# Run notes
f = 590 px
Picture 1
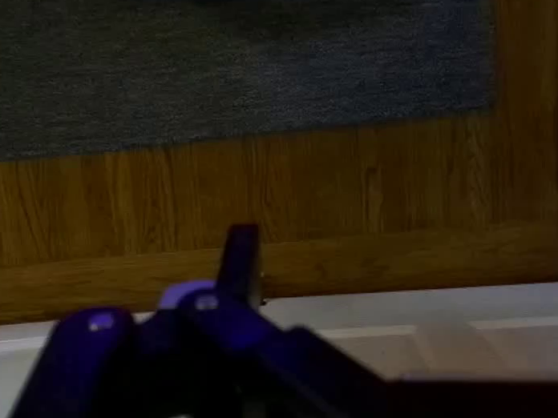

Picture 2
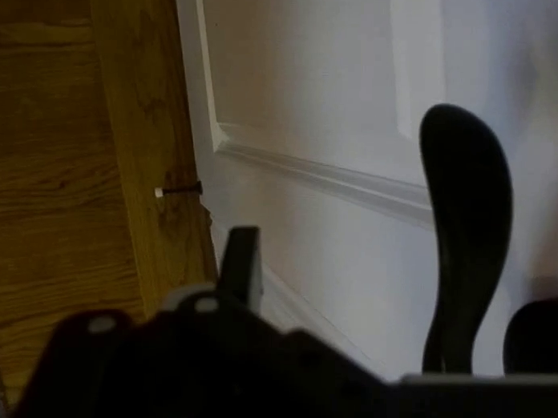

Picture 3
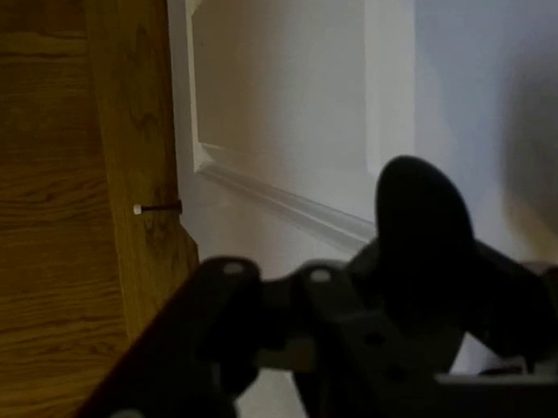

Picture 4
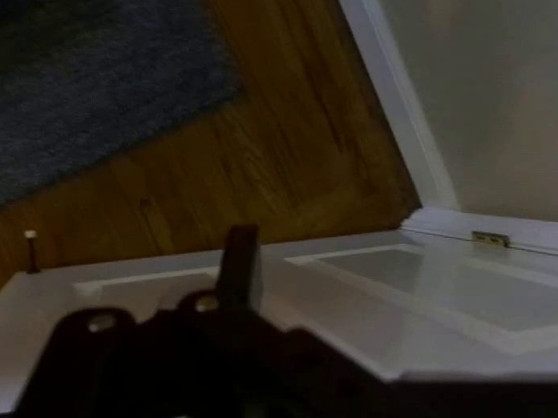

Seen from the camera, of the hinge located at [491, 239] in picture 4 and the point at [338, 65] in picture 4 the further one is the point at [338, 65] in picture 4.
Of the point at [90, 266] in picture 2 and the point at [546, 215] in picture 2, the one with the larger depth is the point at [90, 266] in picture 2.
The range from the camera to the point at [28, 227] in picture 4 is 1.2 m.
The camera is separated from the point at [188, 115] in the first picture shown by 1.3 m.
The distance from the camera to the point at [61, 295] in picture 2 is 1.0 m.
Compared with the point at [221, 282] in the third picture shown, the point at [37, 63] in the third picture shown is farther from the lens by 0.9 m.
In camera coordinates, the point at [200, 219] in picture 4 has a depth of 1.3 m.
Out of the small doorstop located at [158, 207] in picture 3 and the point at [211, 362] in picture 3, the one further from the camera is the small doorstop located at [158, 207] in picture 3.
